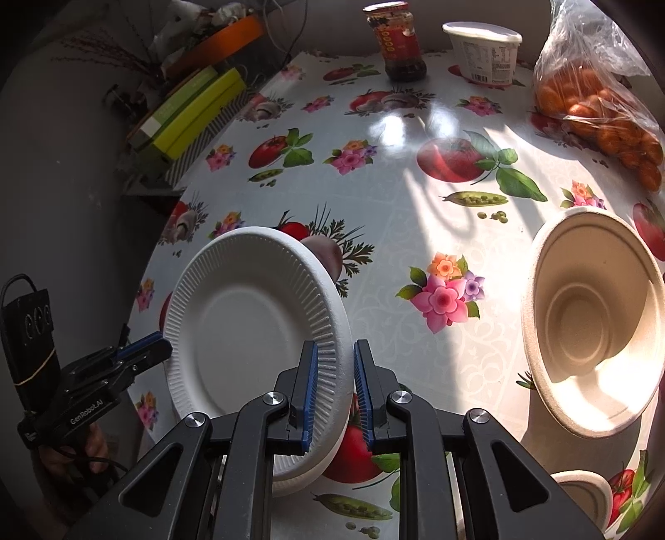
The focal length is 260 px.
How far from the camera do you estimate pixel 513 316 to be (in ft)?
0.457

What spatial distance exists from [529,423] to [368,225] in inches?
7.78

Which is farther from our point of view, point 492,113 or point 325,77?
point 325,77

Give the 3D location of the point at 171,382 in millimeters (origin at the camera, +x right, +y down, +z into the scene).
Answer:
(-131, 82, 167)

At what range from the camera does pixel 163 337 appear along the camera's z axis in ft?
0.599

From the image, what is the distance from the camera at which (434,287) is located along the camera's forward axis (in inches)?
6.67

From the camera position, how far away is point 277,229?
0.251 metres

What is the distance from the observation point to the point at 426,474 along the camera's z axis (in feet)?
0.148

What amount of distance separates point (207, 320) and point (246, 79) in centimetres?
65.8

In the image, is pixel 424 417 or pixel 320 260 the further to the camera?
pixel 320 260

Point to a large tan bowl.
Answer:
(594,320)

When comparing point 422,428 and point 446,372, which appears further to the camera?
point 446,372

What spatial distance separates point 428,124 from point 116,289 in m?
1.201

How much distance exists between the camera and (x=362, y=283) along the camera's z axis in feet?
0.631

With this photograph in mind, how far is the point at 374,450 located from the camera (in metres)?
0.065

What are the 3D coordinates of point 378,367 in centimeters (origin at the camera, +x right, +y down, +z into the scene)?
(1.9, 3.4, 9.8)

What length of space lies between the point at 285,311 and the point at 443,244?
0.124 metres

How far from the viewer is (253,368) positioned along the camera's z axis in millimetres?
154
